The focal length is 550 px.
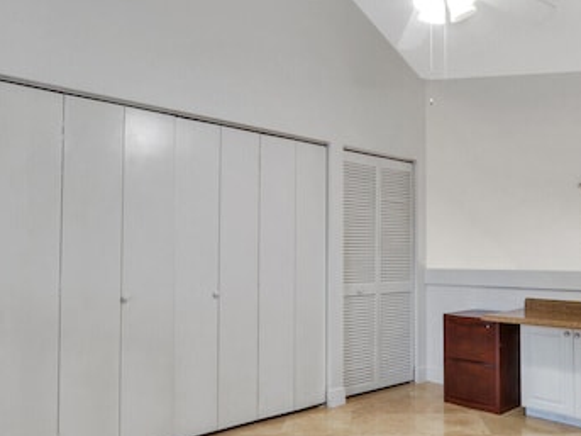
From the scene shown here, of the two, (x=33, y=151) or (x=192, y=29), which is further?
(x=192, y=29)

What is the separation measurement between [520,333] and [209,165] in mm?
2698

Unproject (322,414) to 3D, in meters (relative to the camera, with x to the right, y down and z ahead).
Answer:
(0.26, 1.53, 4.23)

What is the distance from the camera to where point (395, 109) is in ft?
16.6

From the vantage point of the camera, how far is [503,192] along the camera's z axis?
4961mm

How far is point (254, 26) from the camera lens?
163 inches

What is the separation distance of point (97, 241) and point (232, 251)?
94 cm

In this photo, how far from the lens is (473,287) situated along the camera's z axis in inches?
193

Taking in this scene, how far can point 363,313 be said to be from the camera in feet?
15.7

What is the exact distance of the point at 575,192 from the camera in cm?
453

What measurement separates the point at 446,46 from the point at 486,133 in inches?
34.7

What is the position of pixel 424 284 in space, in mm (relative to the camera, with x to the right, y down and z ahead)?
(1316, 647, 5242)

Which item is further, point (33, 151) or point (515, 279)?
point (515, 279)

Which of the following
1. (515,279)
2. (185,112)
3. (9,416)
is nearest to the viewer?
(9,416)

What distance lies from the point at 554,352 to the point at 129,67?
3485 mm

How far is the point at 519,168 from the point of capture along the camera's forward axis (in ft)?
15.7

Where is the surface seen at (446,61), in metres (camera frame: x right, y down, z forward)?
(1.37, -1.36, 4.74)

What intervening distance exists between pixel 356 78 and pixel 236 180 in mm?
1498

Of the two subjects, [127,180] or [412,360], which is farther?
[412,360]

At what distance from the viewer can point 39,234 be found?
3241mm

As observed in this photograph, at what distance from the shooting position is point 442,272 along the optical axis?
5.14m

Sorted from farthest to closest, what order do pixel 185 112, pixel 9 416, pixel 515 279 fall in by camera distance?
pixel 515 279, pixel 185 112, pixel 9 416

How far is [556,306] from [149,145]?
3.14m
